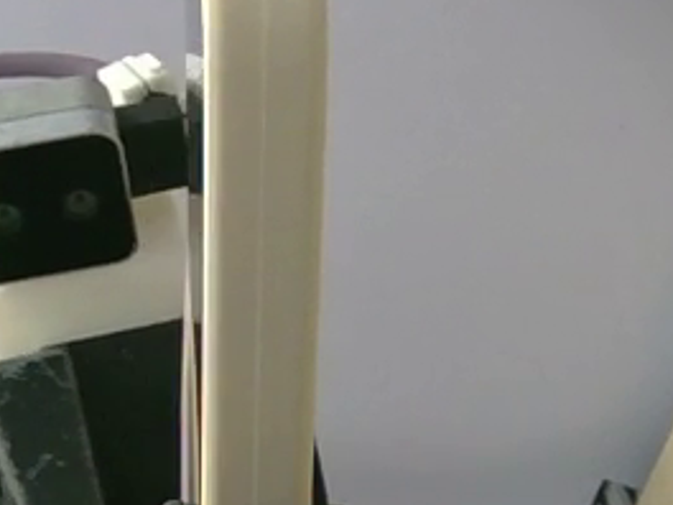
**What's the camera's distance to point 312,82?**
98 millimeters

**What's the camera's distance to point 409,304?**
723 millimeters

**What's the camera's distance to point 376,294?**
724 millimeters

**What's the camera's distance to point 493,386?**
736 millimeters

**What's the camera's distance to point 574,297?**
716 millimeters

